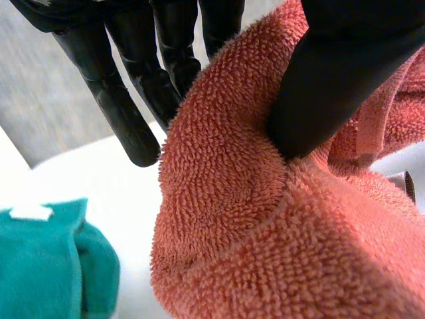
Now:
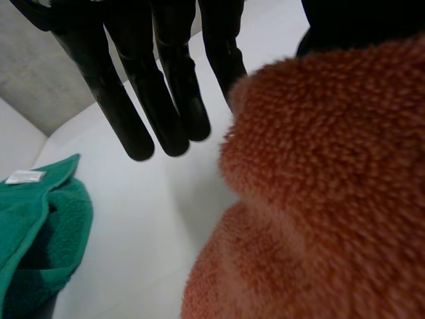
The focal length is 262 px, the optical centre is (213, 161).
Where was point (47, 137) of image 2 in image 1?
[30, 168]
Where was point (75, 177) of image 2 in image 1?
[87, 220]
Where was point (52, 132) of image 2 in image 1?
[35, 164]
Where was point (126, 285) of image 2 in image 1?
out of view
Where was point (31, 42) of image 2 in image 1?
[50, 81]
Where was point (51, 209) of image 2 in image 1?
[78, 251]
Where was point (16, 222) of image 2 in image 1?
[58, 263]
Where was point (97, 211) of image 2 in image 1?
[124, 260]
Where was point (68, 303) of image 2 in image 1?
out of view
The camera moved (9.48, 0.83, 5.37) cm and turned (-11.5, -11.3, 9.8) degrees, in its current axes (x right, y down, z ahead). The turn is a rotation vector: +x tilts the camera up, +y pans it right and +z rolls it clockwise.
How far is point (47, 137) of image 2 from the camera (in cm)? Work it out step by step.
Match in image 1: (30, 168)
Lens distortion: small
With the camera's turn undone = (30, 168) rotated by (11.5, 11.3, -9.8) degrees = (97, 141)
Parallax in x = 97 - 47 = 50 px
Pixels from centre = 97 - 213 = -116 px
Depth = (focal length * move right - pixels from centre * move ahead) / parallax = (262 * 9.48 - (-116) * 5.37) / 50 = (2483.76 - (-622.92)) / 50 = 3106.68 / 50 = 62.1 cm
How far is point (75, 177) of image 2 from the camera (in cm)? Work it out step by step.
Match in image 1: (87, 220)
Lens distortion: small
With the camera's turn undone = (87, 220) rotated by (11.5, 11.3, -9.8) degrees = (155, 179)
Parallax in x = 155 - 75 = 80 px
Pixels from centre = 155 - 213 = -58 px
Depth = (focal length * move right - pixels from centre * move ahead) / parallax = (262 * 9.48 - (-58) * 5.37) / 80 = (2483.76 - (-311.46)) / 80 = 2795.22 / 80 = 34.9 cm
